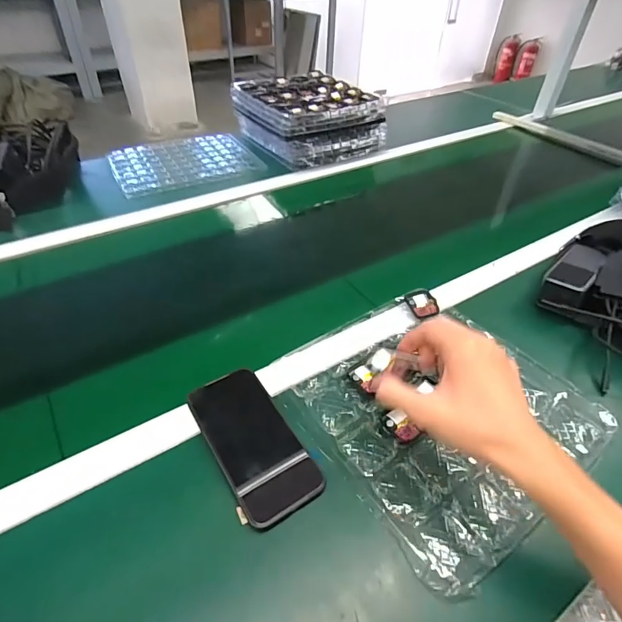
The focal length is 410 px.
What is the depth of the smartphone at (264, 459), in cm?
41.1
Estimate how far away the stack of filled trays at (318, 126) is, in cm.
99.1
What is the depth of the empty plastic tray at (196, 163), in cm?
92.1
